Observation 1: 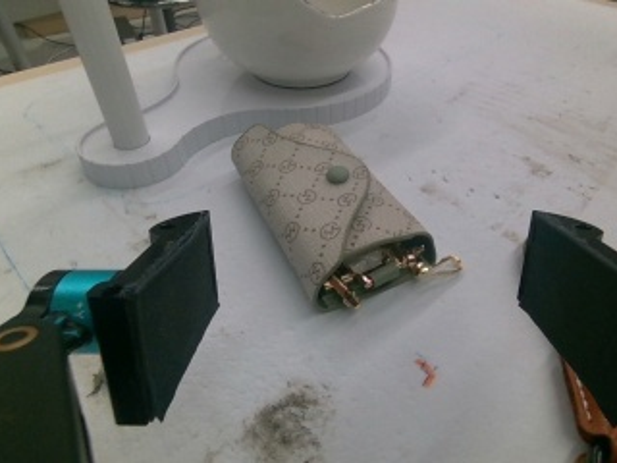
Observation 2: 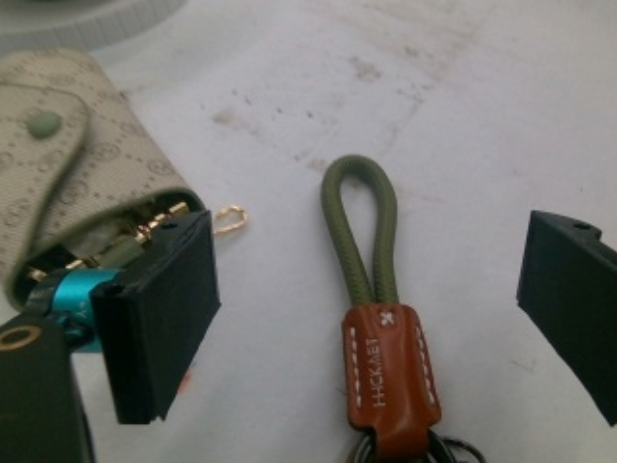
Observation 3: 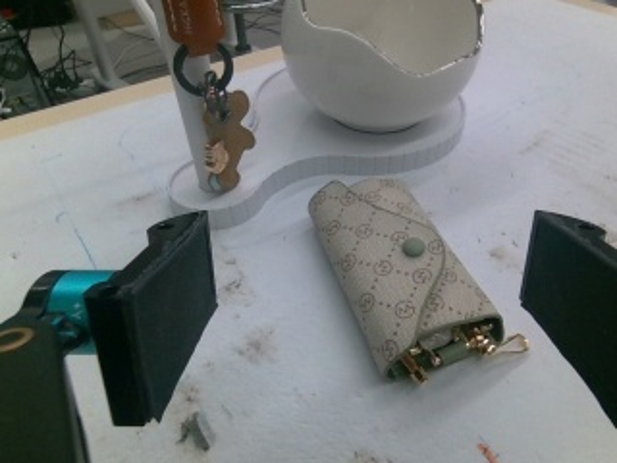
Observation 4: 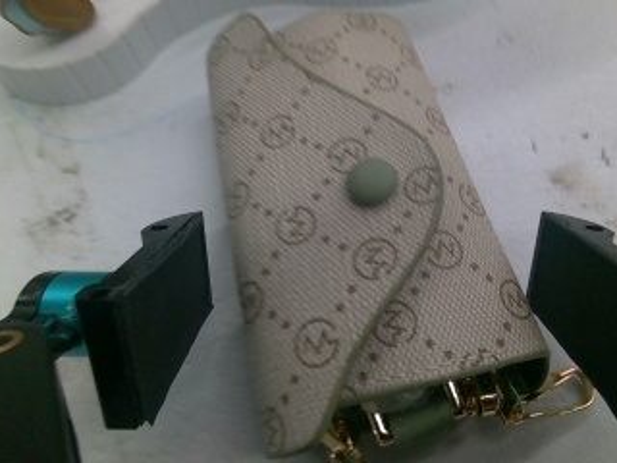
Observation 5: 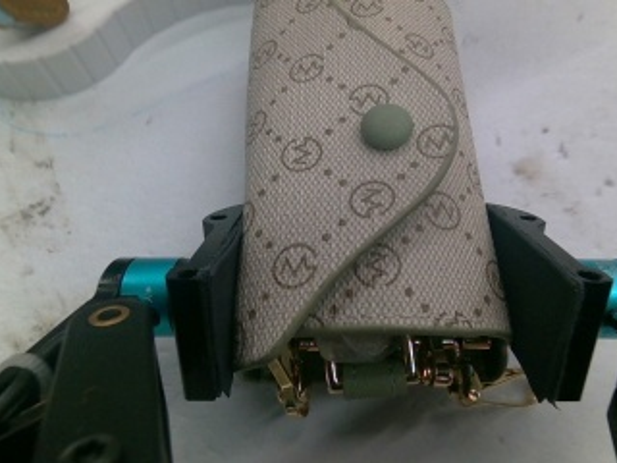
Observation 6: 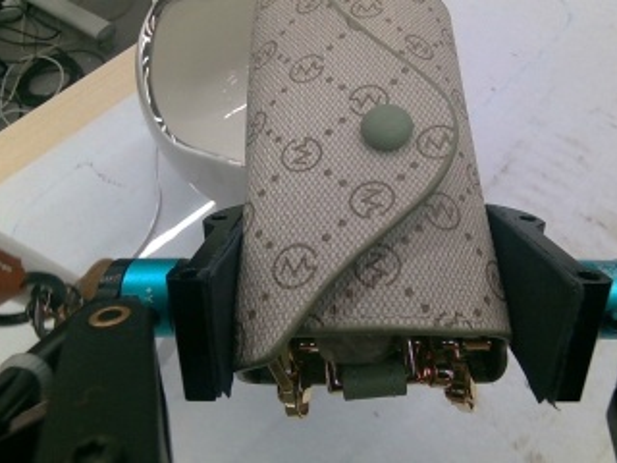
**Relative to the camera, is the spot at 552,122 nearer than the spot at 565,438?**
No

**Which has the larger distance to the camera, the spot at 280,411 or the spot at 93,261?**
The spot at 93,261

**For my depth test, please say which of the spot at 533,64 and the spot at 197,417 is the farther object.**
The spot at 533,64

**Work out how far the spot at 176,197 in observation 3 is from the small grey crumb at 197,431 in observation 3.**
Approx. 0.135 meters

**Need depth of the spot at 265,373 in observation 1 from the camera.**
Approx. 0.155 meters

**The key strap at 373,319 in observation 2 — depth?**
Approx. 0.116 meters

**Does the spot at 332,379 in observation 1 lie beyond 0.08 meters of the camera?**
Yes

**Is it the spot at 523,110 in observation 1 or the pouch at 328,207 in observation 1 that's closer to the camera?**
The pouch at 328,207 in observation 1

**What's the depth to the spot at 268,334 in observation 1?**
Approx. 0.166 meters

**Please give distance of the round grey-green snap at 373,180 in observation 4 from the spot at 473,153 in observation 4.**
Approx. 0.057 meters

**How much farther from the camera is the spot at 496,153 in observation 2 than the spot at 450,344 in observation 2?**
Approx. 0.047 meters

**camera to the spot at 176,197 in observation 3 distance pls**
Approx. 0.253 meters

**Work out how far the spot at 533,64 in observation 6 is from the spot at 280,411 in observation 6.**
Approx. 0.280 meters

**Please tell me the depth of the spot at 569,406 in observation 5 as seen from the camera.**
Approx. 0.095 meters

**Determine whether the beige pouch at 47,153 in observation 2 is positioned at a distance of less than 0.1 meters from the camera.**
No

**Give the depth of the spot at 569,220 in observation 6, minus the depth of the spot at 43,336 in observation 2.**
0.166 meters

